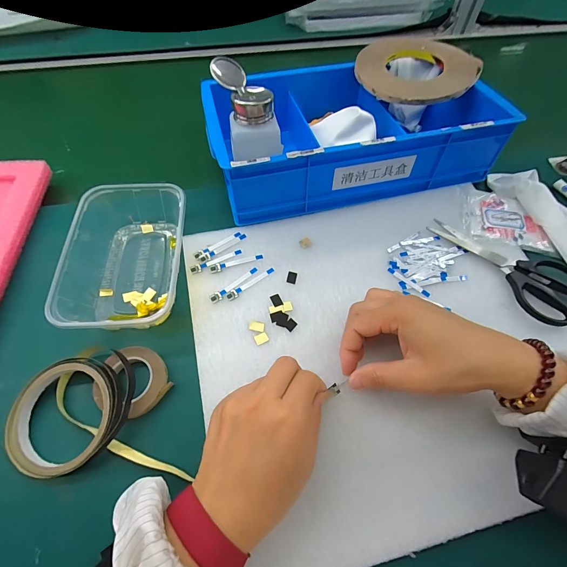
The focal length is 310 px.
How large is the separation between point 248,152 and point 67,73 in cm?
53.5

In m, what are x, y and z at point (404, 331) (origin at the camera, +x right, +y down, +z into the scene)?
(0.097, 0.039, 0.252)

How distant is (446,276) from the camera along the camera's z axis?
34.3 cm

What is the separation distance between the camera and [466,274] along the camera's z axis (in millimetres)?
343

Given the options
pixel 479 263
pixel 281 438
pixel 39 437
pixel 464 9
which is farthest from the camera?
pixel 464 9

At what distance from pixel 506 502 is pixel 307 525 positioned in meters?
0.156

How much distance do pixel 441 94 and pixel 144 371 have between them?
1.531 ft

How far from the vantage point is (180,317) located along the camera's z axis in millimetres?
326

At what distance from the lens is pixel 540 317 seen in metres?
0.315

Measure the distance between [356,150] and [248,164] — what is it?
0.119 metres

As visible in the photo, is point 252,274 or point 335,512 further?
point 252,274

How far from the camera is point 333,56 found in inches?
29.65

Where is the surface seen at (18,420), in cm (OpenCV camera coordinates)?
(-23.0, 11.9, 27.4)

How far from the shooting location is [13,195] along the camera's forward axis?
1.276 ft

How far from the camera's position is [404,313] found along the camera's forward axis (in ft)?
0.828

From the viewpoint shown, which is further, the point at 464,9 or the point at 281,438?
the point at 464,9

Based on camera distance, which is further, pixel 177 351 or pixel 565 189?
pixel 565 189

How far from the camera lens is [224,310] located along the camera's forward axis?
12.84 inches

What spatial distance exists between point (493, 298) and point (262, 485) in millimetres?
293

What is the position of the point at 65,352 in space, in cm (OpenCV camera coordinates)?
(-22.1, 7.0, 31.9)

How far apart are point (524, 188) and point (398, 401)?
0.317 meters

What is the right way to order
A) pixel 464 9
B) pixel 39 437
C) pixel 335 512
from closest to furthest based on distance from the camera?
pixel 335 512 < pixel 39 437 < pixel 464 9

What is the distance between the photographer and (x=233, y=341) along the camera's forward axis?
309mm
